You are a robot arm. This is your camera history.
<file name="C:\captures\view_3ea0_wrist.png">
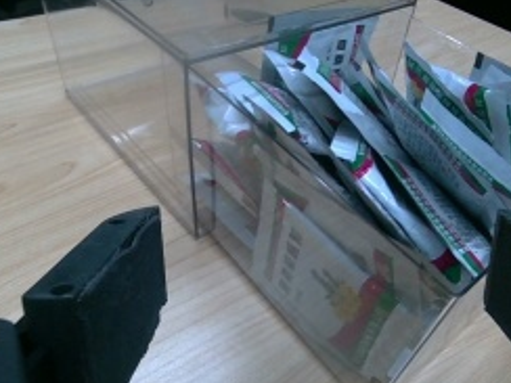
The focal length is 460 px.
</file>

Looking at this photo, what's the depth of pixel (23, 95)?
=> The depth is 36.0 centimeters.
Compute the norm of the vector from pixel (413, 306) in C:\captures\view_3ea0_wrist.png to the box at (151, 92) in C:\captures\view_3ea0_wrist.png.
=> Roughly 15.9 centimeters in a straight line.
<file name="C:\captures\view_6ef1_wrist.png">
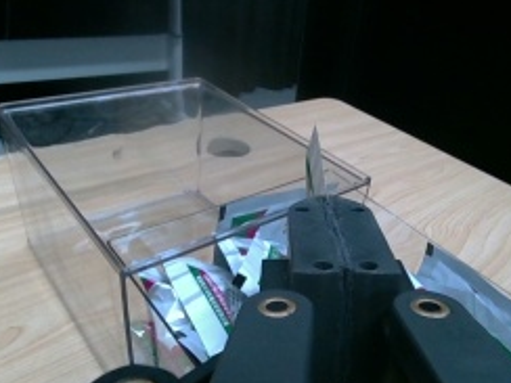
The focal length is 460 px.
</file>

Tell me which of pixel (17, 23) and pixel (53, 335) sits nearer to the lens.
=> Pixel (53, 335) is the nearer one.
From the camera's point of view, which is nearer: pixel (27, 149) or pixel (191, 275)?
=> pixel (191, 275)
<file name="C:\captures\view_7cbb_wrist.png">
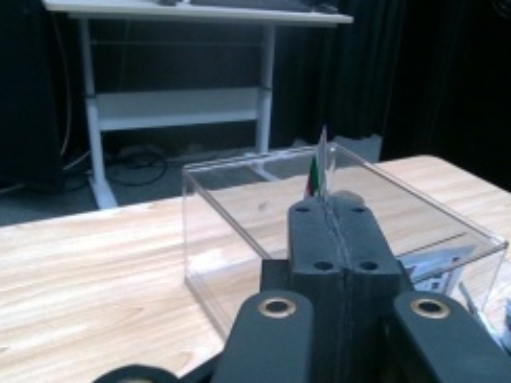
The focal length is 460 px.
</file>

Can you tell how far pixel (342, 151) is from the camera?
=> 41.9 centimeters or so.
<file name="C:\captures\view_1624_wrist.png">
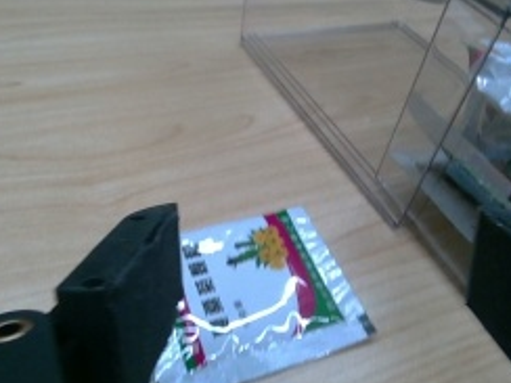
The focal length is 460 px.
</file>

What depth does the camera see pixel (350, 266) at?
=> The depth is 20.1 centimeters.
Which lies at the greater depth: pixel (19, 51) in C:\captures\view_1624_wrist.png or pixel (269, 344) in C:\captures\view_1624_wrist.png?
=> That's pixel (19, 51) in C:\captures\view_1624_wrist.png.
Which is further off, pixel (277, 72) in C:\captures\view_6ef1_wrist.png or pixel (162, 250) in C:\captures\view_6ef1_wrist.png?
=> The farther one is pixel (277, 72) in C:\captures\view_6ef1_wrist.png.
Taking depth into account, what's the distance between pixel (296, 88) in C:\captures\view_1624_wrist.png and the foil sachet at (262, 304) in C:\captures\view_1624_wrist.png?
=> Approximately 14.1 centimeters.
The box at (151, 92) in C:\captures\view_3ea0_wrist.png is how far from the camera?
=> It's roughly 22.9 centimeters from the lens.
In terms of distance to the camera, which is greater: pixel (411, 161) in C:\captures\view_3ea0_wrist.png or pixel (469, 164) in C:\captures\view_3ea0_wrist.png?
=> It would be pixel (411, 161) in C:\captures\view_3ea0_wrist.png.
